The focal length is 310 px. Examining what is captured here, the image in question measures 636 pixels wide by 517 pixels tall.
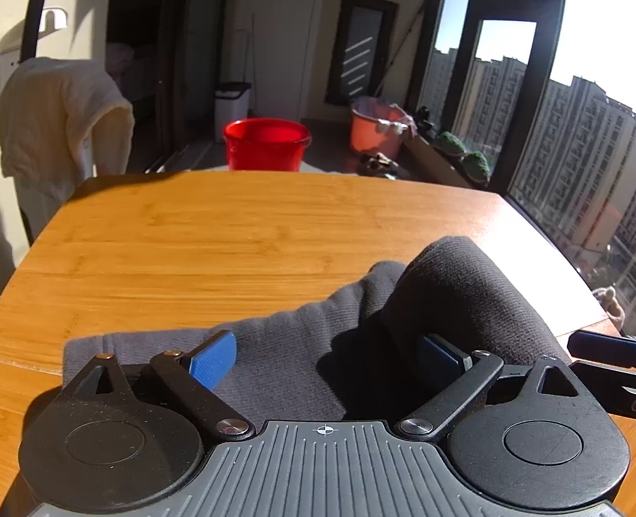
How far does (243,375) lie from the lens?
0.505 ft

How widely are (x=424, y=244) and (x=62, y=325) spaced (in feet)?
1.03

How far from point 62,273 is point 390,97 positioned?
8.575 ft

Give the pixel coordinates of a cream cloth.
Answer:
(59, 114)

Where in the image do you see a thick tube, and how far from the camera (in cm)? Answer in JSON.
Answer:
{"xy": [460, 285], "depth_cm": 14.3}

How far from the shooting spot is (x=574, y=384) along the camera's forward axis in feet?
0.20

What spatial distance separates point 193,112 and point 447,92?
166.1 centimetres

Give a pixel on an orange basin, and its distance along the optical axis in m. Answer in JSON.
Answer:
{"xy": [374, 130], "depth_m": 1.831}

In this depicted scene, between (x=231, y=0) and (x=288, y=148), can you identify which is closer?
(x=288, y=148)

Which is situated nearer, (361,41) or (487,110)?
(487,110)

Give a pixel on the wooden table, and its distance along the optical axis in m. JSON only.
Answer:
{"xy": [197, 244], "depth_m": 0.245}

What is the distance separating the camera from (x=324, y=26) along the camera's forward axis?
1.90 m

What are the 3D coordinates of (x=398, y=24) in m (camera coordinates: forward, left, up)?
(1.891, -0.622, 1.843)

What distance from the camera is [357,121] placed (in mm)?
1870

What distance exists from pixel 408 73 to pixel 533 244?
7.894ft

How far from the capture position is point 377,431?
6.0 centimetres

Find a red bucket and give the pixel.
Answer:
(266, 143)

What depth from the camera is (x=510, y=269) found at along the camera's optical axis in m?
0.28

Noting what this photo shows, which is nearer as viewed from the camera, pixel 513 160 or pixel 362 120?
pixel 513 160

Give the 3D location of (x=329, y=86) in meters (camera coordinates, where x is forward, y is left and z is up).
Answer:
(2.213, -0.085, 1.356)

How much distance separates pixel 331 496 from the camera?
0.141 ft

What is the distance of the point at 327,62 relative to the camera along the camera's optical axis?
209.1cm
